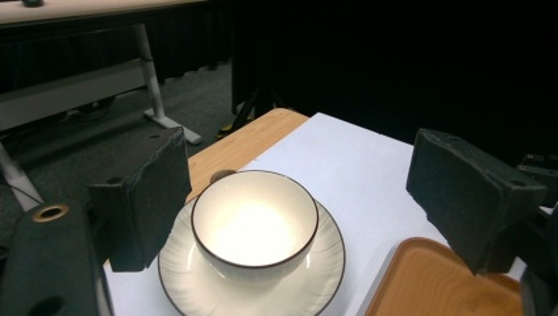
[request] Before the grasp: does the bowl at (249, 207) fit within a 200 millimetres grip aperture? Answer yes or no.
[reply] yes
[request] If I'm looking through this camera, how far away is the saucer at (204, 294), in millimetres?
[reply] The camera is 256 millimetres from the saucer at (204, 294).
